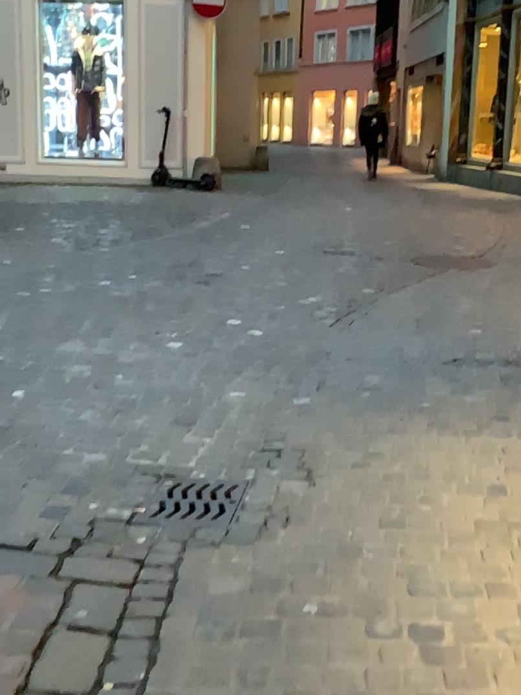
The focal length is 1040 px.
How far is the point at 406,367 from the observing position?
478cm

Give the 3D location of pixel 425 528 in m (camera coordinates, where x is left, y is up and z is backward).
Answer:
(-0.49, -0.53, -3.06)

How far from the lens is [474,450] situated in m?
3.70

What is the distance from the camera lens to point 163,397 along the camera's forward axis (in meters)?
4.37

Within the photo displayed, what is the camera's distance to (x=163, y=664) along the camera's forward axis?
2379mm

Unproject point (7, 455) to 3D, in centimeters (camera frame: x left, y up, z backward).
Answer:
(88, -37, -364)

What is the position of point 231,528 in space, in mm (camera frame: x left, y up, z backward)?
(86, -537, -3109)

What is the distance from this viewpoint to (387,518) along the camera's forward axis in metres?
3.14

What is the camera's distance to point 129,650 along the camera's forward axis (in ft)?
8.00

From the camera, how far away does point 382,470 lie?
3539 mm

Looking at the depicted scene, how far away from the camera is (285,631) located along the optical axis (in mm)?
2516

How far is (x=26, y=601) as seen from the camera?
104 inches
